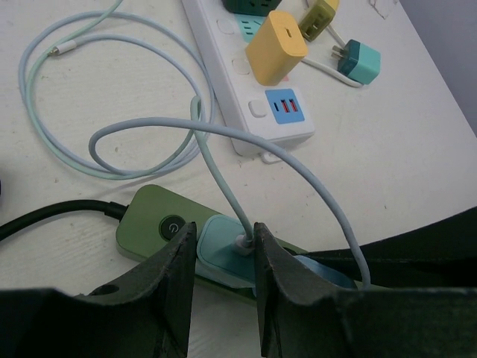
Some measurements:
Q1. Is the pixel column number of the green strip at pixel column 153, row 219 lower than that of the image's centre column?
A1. Yes.

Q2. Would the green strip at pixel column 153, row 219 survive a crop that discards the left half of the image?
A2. No.

